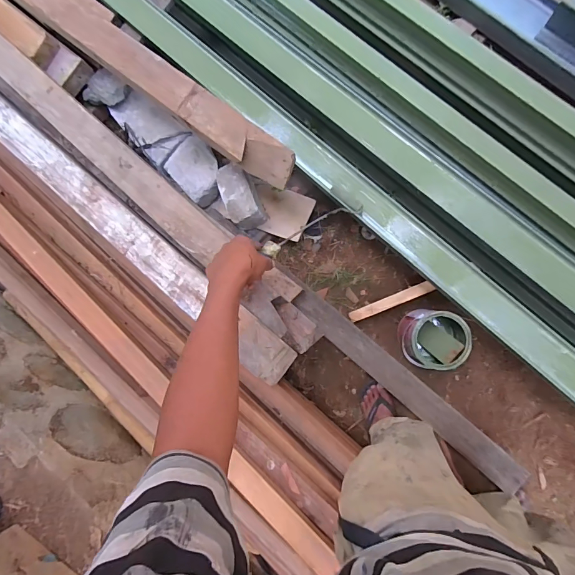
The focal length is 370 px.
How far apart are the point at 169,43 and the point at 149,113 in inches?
10.03

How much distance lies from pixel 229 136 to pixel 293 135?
0.227 metres

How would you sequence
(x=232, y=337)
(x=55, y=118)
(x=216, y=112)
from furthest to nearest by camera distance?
(x=55, y=118), (x=216, y=112), (x=232, y=337)

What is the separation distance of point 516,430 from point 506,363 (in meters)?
0.212

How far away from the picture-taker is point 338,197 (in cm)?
105.8

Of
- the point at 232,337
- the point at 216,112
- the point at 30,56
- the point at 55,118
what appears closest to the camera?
the point at 232,337

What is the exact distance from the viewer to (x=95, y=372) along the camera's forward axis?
121.7 centimetres

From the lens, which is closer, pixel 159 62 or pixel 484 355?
pixel 159 62

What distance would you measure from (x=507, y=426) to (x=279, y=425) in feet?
2.413

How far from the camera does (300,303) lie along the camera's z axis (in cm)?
123.4

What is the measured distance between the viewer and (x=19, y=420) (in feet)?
3.300

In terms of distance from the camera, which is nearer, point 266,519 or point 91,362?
point 266,519

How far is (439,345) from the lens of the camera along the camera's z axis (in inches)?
45.16

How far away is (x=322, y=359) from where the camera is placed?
4.288 ft

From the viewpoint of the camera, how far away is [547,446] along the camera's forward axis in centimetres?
117.4

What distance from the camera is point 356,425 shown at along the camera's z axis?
1.273 m

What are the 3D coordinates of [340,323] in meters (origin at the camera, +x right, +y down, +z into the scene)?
(0.173, 0.116, 1.212)

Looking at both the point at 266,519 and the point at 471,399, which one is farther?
the point at 471,399

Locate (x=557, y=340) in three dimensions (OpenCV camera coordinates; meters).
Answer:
(0.674, 0.132, 0.933)

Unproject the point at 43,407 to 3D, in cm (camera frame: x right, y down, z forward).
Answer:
(-70.6, 34.8, 108.3)

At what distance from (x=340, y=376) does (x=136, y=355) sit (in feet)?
2.185

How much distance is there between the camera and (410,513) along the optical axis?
0.482 metres

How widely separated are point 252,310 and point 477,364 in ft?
2.509
